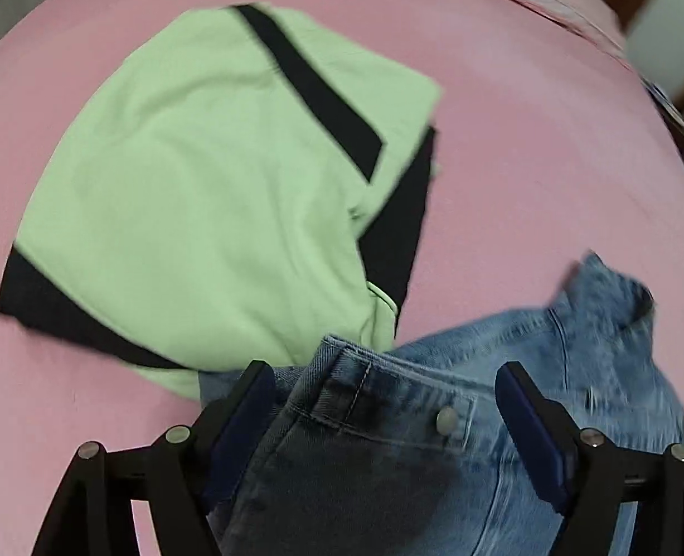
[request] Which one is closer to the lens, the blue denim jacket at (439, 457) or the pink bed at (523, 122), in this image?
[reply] the blue denim jacket
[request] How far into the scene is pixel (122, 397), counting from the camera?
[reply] 17 centimetres
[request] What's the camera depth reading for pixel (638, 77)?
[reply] 74 centimetres
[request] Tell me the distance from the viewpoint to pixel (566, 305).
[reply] 24 centimetres
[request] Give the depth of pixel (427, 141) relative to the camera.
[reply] 24 centimetres
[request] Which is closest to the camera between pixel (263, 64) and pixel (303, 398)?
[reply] pixel (303, 398)
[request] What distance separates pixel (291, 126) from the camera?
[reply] 24 centimetres
